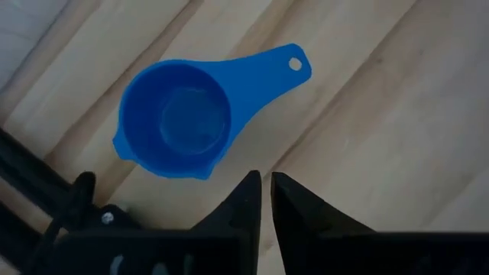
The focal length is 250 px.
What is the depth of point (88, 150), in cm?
21.8
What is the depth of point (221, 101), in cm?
21.0
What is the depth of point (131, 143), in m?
0.171
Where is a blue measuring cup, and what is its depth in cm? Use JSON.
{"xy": [192, 100], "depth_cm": 21.2}
